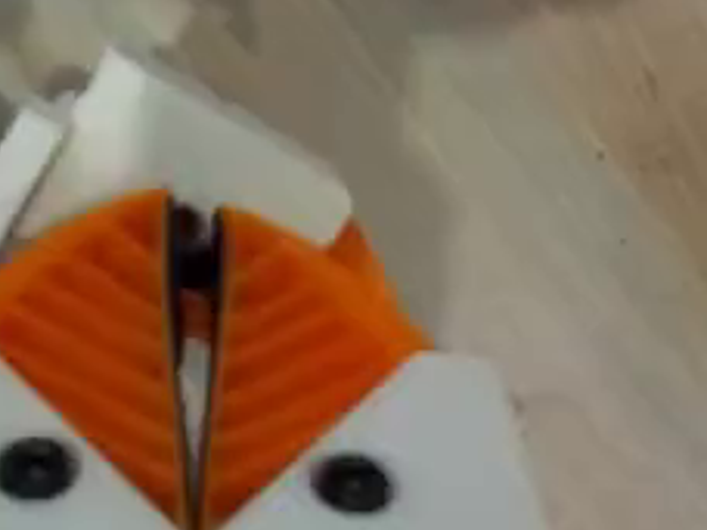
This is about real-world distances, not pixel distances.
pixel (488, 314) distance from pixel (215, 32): 134 mm
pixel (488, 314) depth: 401 mm
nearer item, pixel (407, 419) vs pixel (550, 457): pixel (407, 419)
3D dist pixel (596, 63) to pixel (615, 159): 33 mm
